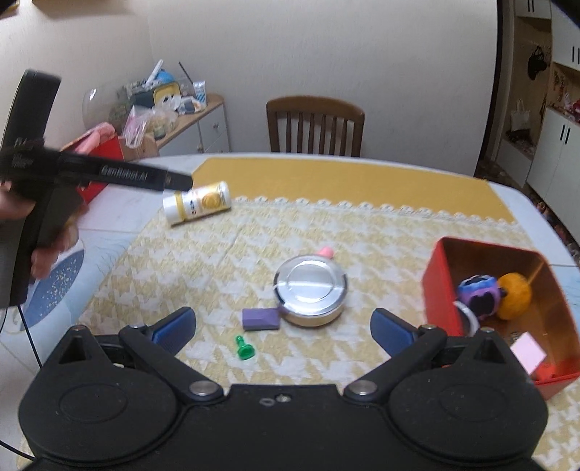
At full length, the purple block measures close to 4 centimeters.
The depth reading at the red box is 24 centimeters.
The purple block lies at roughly 26 centimeters from the camera.
